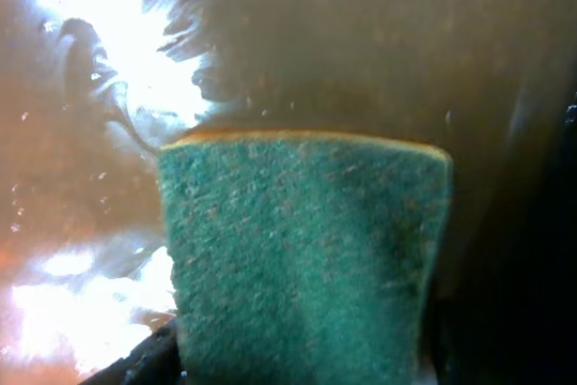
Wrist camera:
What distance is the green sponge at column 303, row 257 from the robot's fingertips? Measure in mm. 32
